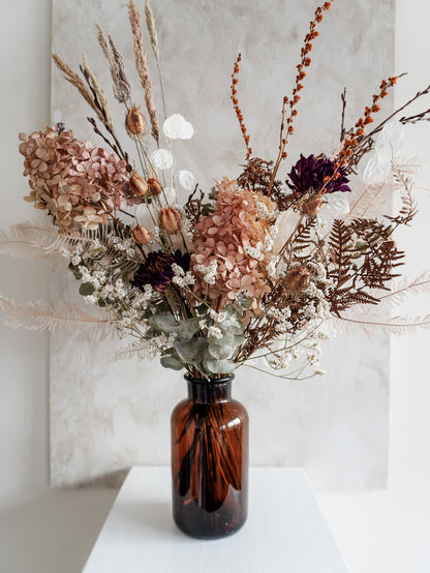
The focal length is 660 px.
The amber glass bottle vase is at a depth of 35.5 inches.
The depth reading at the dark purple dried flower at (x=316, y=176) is 31.9 inches.
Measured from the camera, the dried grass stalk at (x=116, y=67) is 32.0 inches away.
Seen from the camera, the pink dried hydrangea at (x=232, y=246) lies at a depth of 31.3 inches.
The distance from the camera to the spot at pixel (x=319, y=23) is 42.7 inches.
